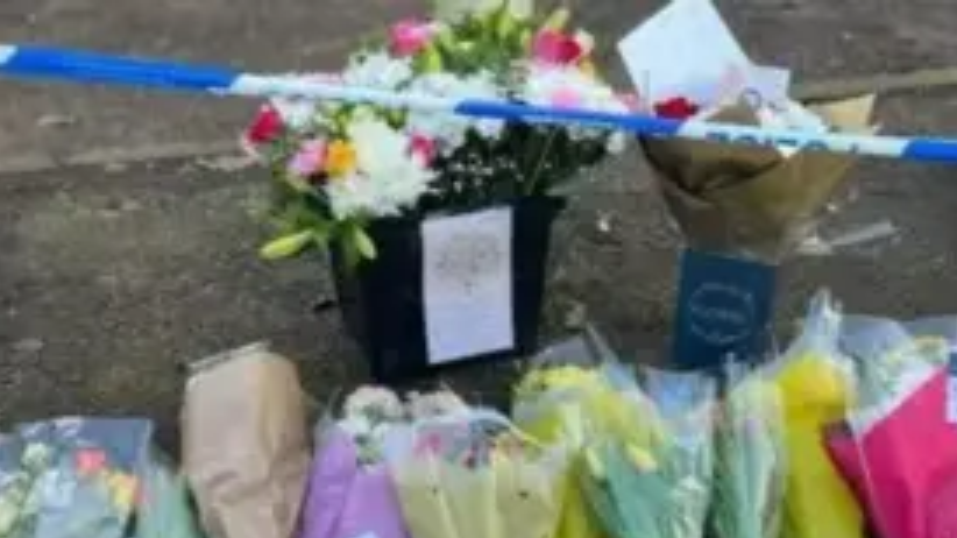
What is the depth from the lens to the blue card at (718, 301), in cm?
394.9
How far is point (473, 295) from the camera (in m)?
3.92
